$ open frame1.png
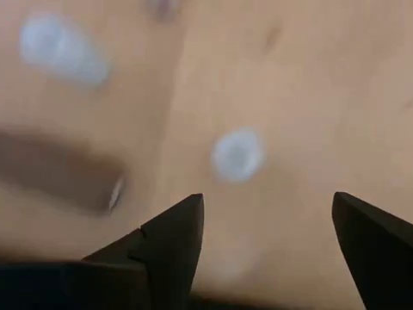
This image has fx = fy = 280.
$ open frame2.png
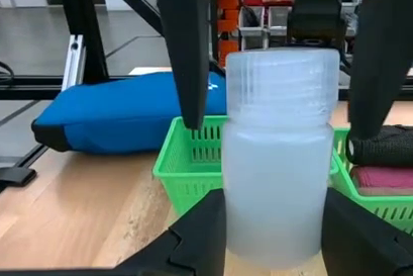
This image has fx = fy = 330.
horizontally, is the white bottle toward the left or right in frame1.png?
left
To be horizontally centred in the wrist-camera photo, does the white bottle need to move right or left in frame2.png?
left
